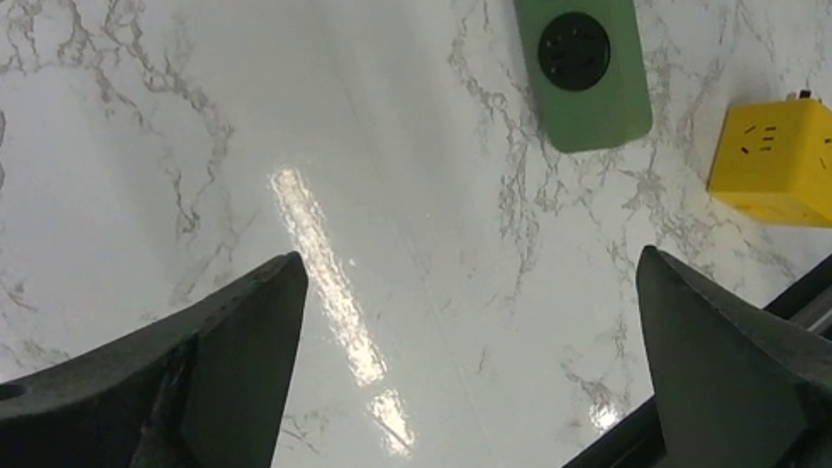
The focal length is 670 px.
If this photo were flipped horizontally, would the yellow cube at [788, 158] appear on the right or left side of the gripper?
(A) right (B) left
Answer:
B
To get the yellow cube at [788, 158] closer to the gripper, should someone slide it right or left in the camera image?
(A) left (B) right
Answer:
A
